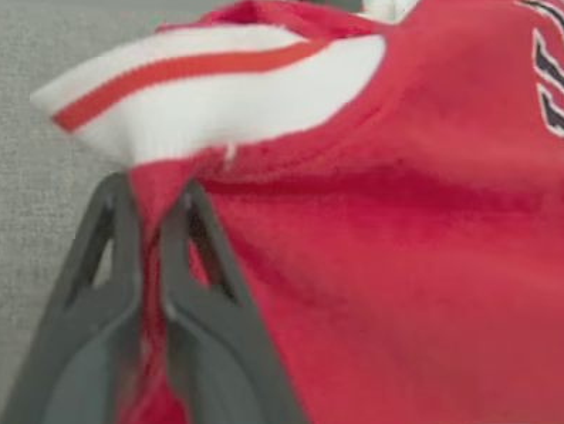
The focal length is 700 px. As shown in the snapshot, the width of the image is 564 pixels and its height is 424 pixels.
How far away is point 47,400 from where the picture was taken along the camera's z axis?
6.5 cm

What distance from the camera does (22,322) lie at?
164 mm

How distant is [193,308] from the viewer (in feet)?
0.257

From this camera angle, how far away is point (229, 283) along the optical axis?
0.277 ft

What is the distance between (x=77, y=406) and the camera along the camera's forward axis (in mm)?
66

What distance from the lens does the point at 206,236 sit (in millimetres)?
92

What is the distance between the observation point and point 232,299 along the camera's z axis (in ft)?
0.270
